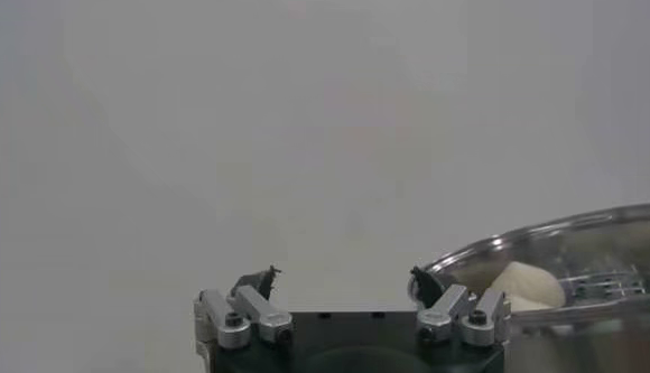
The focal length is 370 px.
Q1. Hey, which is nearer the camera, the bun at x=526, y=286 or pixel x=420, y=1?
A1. the bun at x=526, y=286

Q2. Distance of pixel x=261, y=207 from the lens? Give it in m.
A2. 0.605 m

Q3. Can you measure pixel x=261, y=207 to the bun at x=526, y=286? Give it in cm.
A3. 39.1 cm

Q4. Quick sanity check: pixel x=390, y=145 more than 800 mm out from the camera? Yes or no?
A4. no

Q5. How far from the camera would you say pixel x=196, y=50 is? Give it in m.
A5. 0.596 m

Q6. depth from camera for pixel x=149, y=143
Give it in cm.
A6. 58.9 cm

